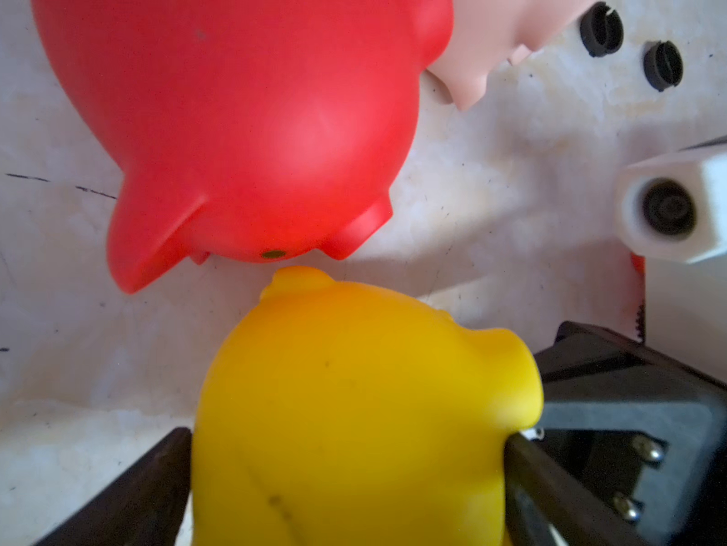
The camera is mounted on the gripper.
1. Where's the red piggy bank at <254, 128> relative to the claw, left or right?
Left.
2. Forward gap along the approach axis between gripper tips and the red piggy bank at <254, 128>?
1.0 centimetres.
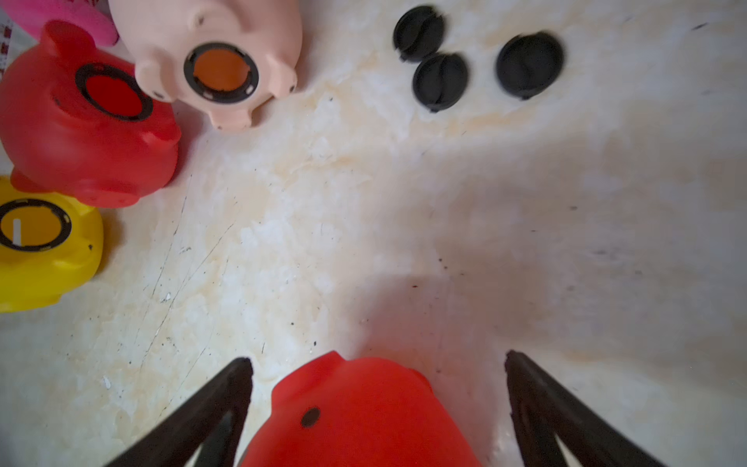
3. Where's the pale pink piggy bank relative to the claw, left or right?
Left.
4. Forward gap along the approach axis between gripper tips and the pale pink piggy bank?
13.1 centimetres.
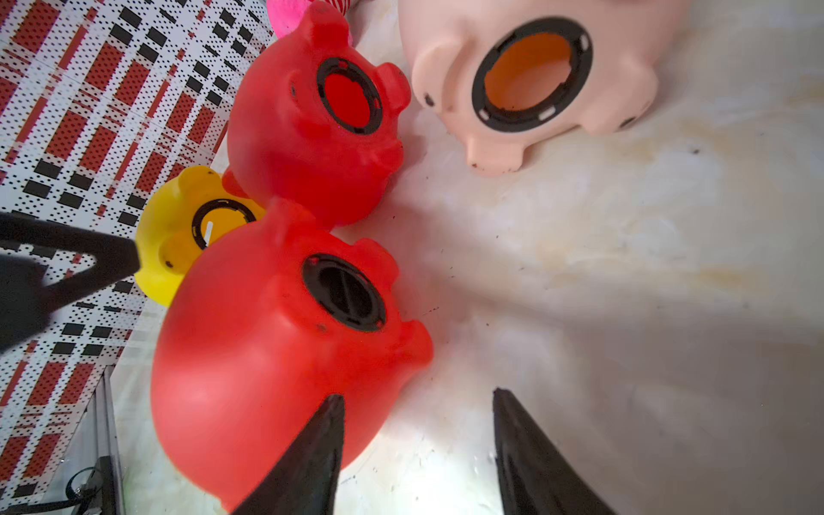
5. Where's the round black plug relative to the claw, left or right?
Left.
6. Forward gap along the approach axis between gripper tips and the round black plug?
3.8 centimetres.
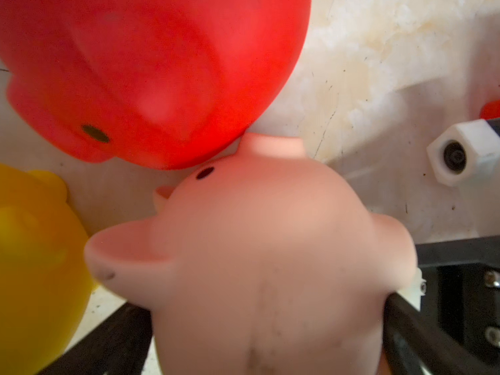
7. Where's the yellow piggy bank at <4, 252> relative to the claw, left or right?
Left.
